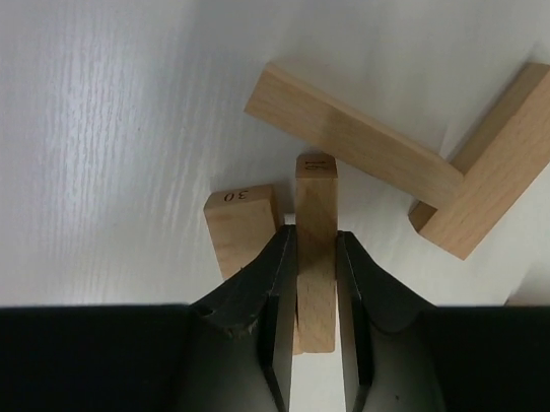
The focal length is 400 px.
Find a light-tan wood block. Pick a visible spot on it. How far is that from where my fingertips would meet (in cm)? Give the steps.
Where the fingertips would meet: pixel (313, 243), depth ≈ 14.9 cm
Light-tan wood block: pixel (317, 180), depth ≈ 12.9 cm
Forward = object depth - fingertip depth = 12.9 - 14.9 = -2.0 cm
Right of the fingertips ≈ 0.2 cm
Down from the fingertips ≈ -2.3 cm
Distance = √(forward² + right² + down²) = √((-2.0)² + 0.2² + (-2.3)²) = 3.1 cm
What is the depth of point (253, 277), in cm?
9.8
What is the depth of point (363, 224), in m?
0.164
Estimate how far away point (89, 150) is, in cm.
14.4
